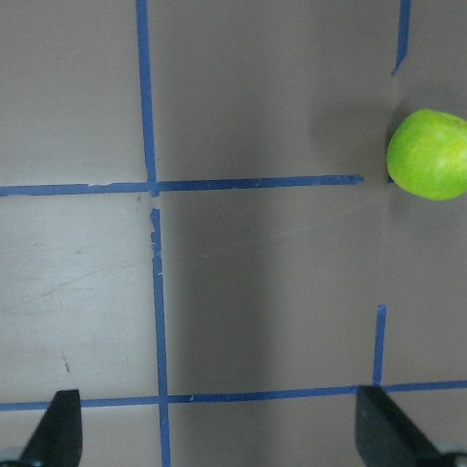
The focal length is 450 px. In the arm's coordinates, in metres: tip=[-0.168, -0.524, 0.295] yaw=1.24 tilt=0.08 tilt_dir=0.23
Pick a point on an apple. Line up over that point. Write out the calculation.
Apple: at (438, 153)
Spot straight below the gripper: (181, 238)
Offset right in the picture ≈ 0.214 m
Offset up in the picture ≈ 0.081 m
Picture right, in the arm's axes = (cos(yaw), sin(yaw)) = (cos(1.24), sin(1.24)) = (0.325, 0.946)
Picture up, in the arm's axes = (-sin(yaw), cos(yaw)) = (-0.946, 0.325)
Move = offset right × picture right + offset up × picture up = 0.214 × (0.325, 0.946) + 0.081 × (-0.946, 0.325) = (-0.007, 0.229) m
New position = tip + move = (-0.168, -0.524) + (-0.007, 0.229) = (-0.175, -0.295) m
Length of the move = √((-0.007)² + 0.229²) = 0.229 m
Lined up already (within 0.02 m)? 0.229 ≥ 0.02, so no
